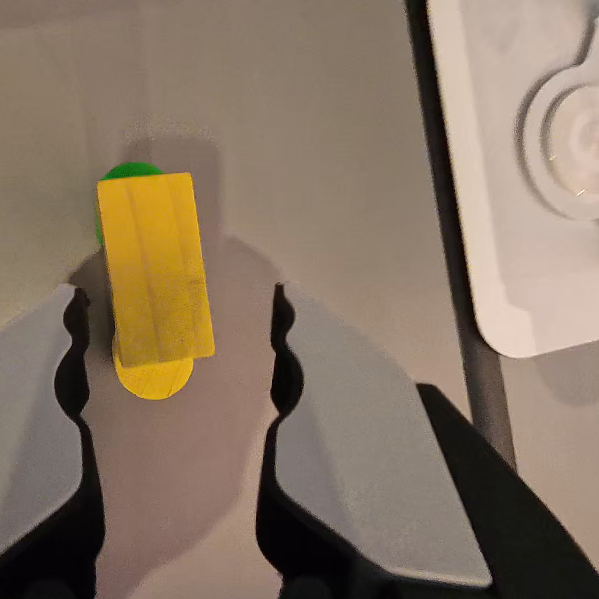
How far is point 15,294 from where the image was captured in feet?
0.700

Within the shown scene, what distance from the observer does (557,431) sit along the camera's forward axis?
13.26 inches

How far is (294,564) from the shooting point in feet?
0.237

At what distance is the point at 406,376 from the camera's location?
0.102 metres

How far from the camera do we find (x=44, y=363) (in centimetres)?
8.9

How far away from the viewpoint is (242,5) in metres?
0.260

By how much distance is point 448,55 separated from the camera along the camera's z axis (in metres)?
0.303

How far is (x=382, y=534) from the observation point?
70 mm
